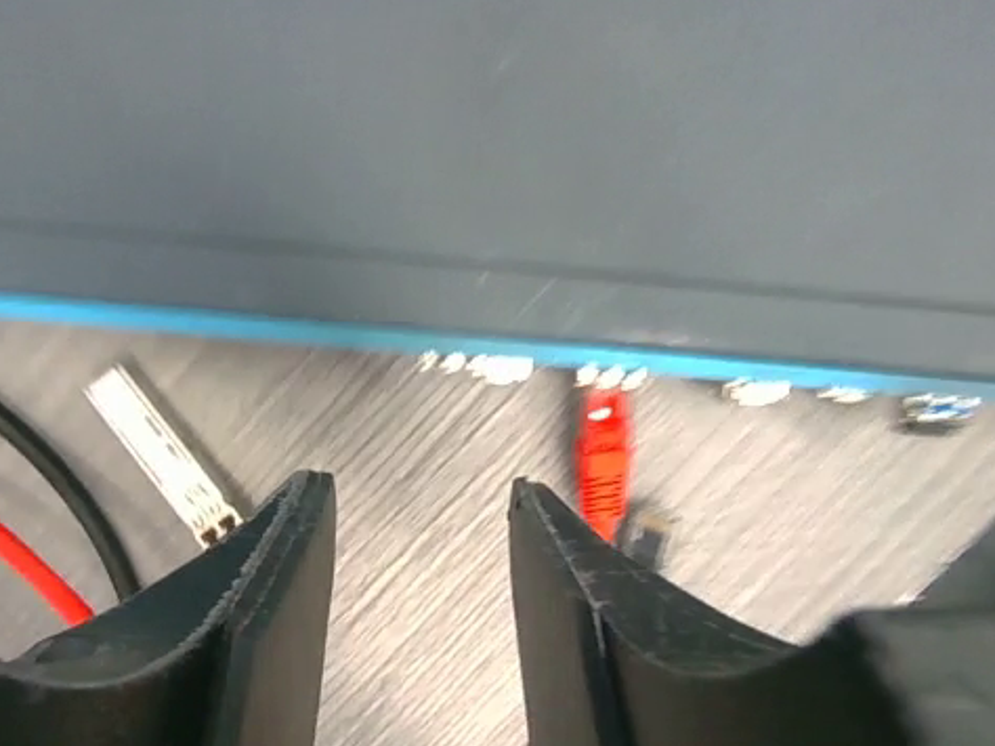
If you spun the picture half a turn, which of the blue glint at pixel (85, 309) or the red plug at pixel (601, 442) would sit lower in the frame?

the blue glint

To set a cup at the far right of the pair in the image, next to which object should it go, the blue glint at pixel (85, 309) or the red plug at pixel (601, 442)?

the red plug

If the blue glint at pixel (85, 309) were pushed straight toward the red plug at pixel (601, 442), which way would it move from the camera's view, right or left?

right

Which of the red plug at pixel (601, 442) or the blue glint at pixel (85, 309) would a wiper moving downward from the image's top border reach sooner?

the blue glint

